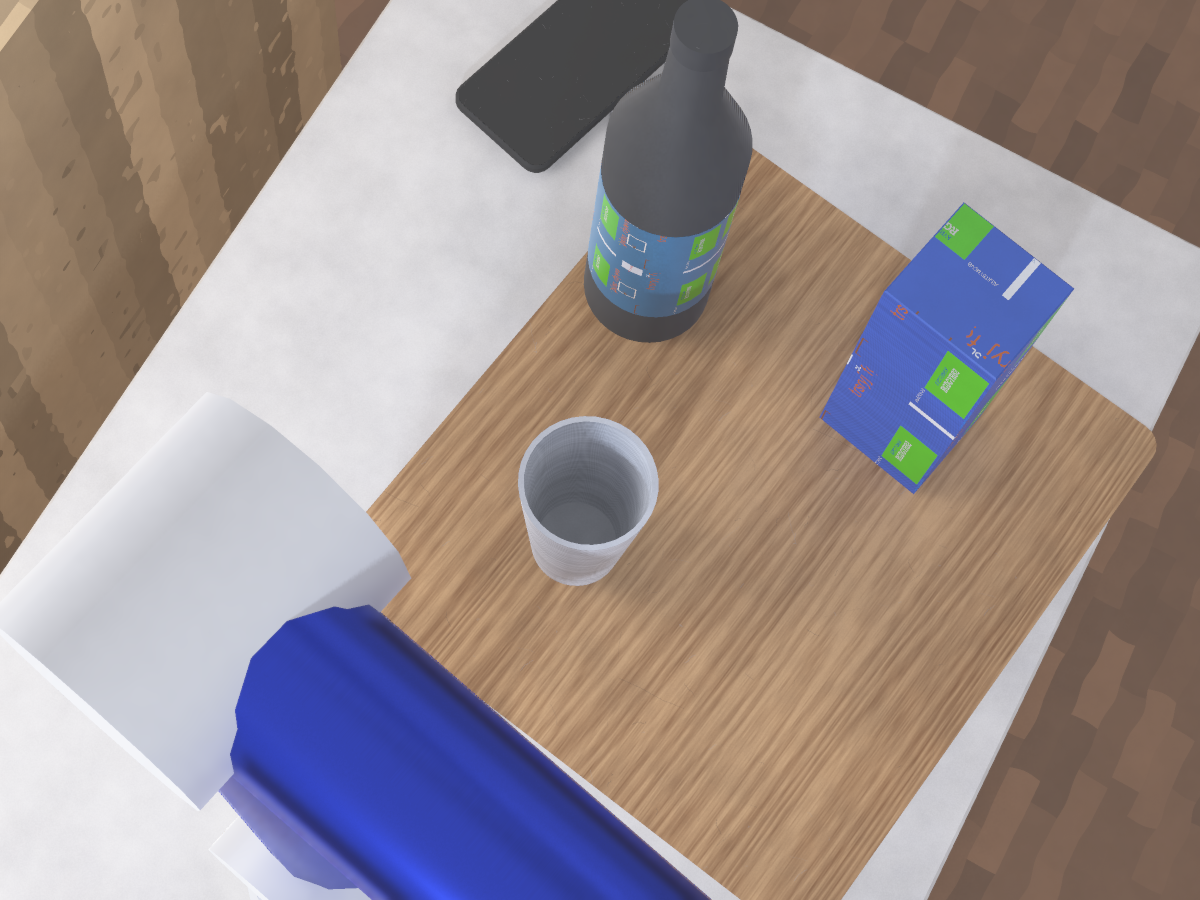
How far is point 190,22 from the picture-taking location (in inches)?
52.57

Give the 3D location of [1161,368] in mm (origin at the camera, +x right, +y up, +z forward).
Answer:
(340, 49, 1223)

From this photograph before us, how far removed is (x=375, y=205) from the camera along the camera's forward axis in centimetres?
122.1

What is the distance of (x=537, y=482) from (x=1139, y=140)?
3.688 ft

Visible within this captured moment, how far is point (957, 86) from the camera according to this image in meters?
2.020

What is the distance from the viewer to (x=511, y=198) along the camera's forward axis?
1.229m

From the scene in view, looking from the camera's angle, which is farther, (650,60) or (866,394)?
(650,60)

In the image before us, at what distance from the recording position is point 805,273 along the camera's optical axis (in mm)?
1226

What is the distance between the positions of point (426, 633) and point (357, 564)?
1.632ft

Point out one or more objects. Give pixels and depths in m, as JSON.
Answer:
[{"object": "bottle", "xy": [669, 184], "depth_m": 1.018}, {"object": "box", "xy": [942, 346], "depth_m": 1.018}]

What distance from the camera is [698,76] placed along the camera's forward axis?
0.949 m

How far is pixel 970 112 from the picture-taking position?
2.011m

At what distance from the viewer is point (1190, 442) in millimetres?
1914

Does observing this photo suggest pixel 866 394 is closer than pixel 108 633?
No

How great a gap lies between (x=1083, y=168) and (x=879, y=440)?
0.938 m

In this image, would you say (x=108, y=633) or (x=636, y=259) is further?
(x=636, y=259)

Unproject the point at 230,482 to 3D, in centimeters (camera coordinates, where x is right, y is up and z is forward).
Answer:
(-11.6, -1.0, 63.4)

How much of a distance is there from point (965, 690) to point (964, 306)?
249mm
